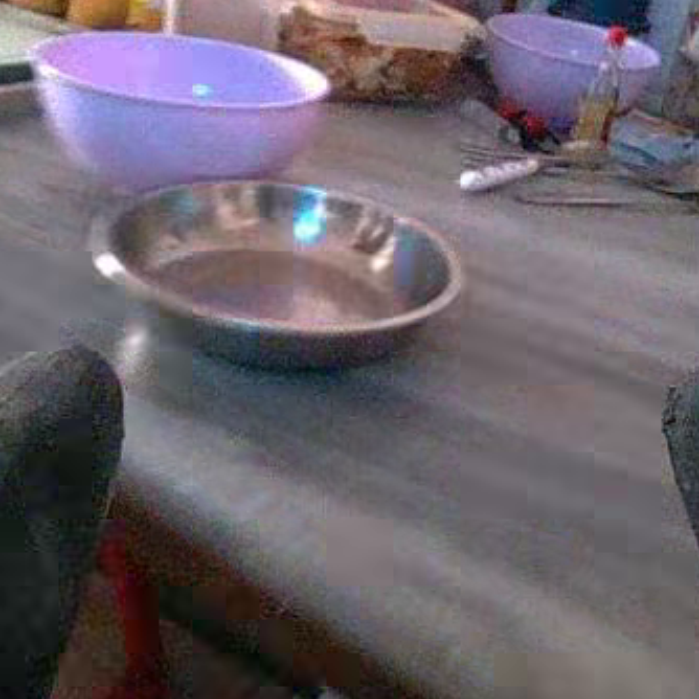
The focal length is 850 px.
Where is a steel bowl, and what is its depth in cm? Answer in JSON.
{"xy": [275, 268], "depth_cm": 33.6}
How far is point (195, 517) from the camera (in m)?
0.227
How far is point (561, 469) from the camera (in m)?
0.261
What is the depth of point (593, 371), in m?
0.316
